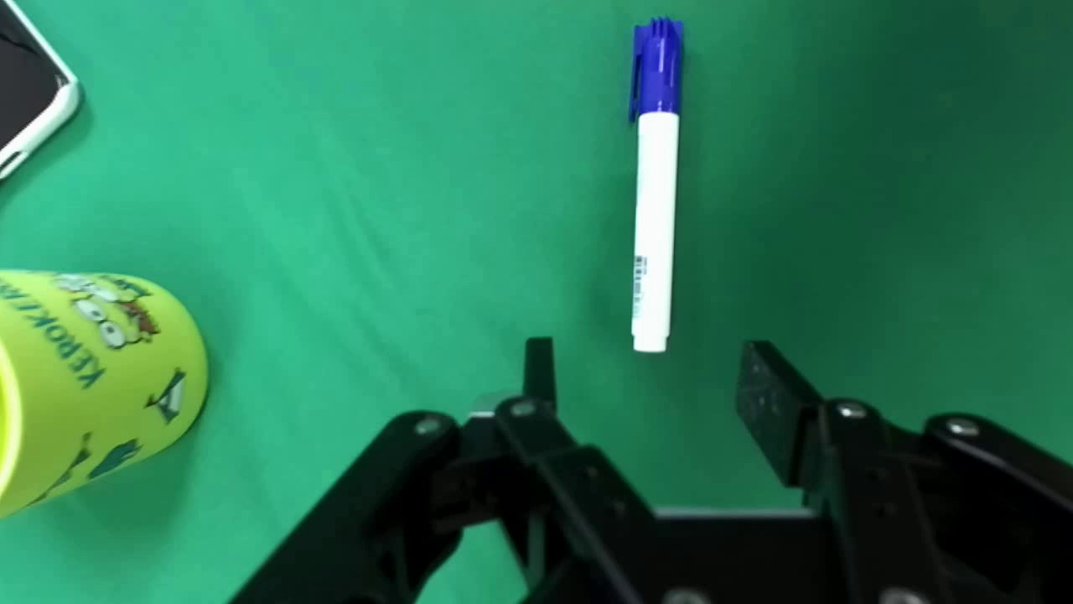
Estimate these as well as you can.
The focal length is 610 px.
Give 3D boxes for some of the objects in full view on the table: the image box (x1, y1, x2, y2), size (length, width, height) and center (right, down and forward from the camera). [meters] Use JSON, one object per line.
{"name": "white and blue marker", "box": [630, 18, 683, 352], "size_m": [0.128, 0.019, 0.018], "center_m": [0.047, -0.045, 0.245]}

